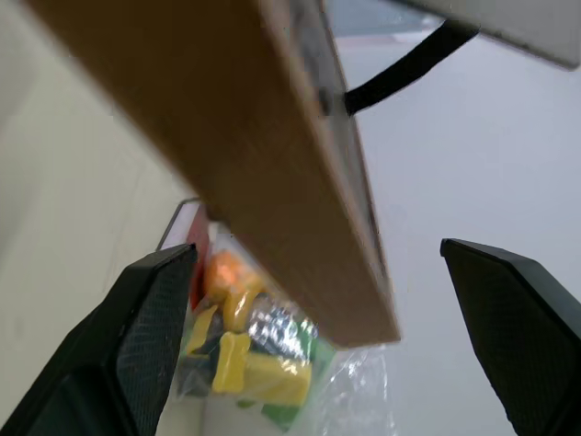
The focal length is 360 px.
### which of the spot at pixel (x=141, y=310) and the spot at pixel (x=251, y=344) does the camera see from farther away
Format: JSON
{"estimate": "spot at pixel (x=251, y=344)"}

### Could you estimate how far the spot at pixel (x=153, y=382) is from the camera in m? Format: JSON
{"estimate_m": 0.07}

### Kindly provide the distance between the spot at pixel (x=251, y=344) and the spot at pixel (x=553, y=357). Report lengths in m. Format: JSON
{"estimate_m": 0.38}

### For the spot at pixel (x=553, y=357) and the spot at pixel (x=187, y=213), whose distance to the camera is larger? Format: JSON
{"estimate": "spot at pixel (x=187, y=213)"}

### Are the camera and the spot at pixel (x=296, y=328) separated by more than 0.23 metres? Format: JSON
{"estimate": true}

